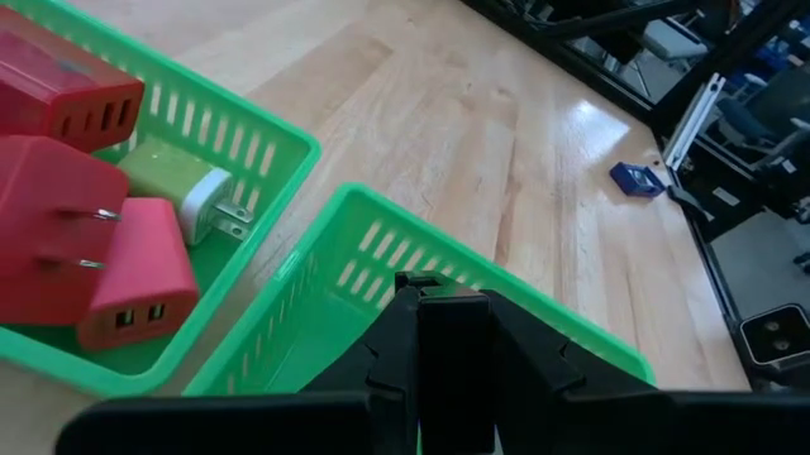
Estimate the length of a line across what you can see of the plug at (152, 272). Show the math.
Physical span ≈ 4.6 cm
Edge pixels: (125, 344), (175, 214)
Span in pixels = √((175 - 125)² + (344 - 214)²) = 139 px
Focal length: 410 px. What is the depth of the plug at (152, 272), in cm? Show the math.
Distance = focal length × physical span / span in pixels = 410 × 4.6 / 139 = 13.6 cm
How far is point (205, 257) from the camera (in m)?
0.175
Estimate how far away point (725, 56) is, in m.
0.554
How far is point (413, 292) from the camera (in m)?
0.103
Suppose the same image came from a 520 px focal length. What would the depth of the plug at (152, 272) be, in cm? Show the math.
Distance = focal length × physical span / span in pixels = 520 × 4.6 / 139 = 17.2 cm
